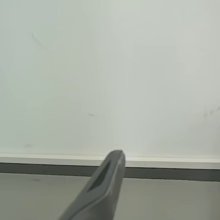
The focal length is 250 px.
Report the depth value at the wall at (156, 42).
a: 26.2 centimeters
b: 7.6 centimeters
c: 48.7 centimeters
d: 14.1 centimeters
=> c
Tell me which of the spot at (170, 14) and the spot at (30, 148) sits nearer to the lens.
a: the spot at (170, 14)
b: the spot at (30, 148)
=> a
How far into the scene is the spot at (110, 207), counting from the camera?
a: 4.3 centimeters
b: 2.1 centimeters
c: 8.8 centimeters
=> c
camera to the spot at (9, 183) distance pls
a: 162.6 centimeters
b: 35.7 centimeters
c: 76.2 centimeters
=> c
